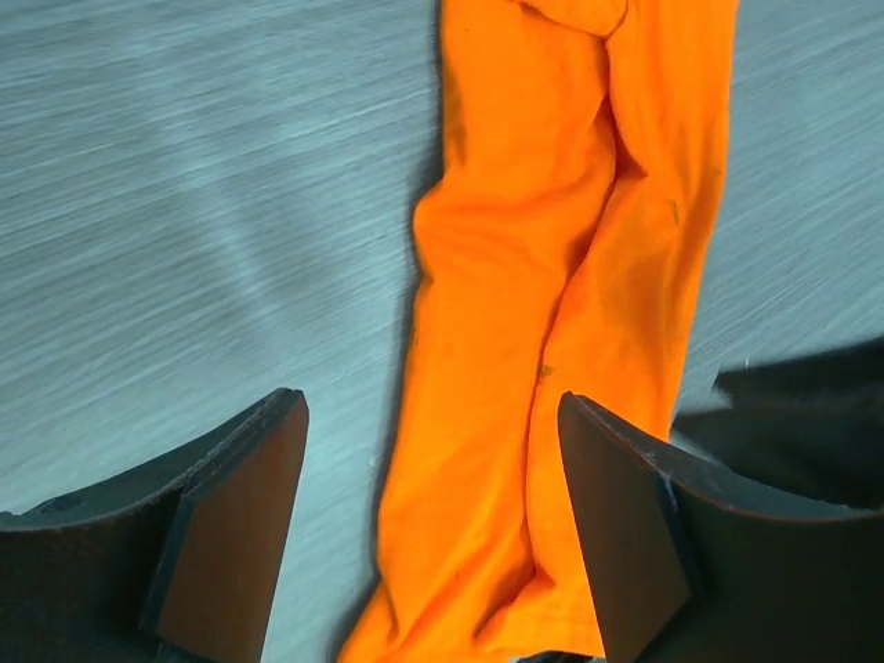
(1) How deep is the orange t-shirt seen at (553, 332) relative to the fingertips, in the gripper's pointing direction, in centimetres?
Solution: That'd be 11.1 cm.
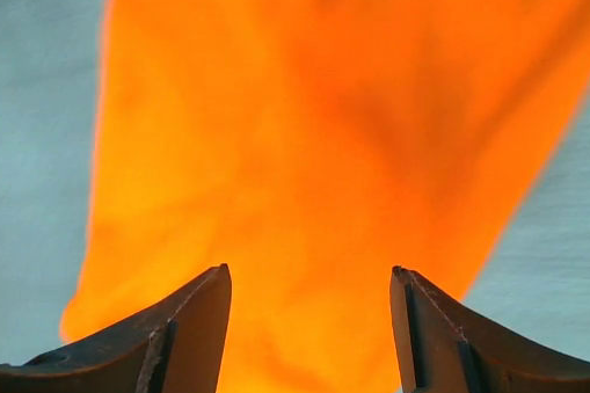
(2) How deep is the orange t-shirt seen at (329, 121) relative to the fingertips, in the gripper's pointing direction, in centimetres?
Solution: That'd be 7.0 cm.
